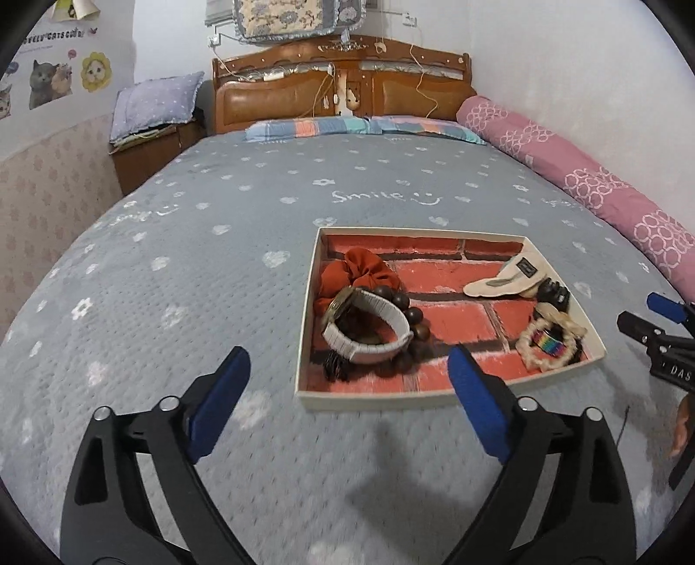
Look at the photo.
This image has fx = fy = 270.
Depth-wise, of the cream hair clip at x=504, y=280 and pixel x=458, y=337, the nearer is pixel x=458, y=337.
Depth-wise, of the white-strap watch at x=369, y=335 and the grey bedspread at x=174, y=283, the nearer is the white-strap watch.
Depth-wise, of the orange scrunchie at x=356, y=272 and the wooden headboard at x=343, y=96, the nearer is the orange scrunchie.
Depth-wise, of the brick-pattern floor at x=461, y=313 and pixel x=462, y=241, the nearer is the brick-pattern floor at x=461, y=313.
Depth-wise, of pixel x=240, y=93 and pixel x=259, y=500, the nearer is pixel x=259, y=500.
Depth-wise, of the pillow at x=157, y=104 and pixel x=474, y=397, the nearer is pixel x=474, y=397.
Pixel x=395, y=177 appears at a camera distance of 0.648m.
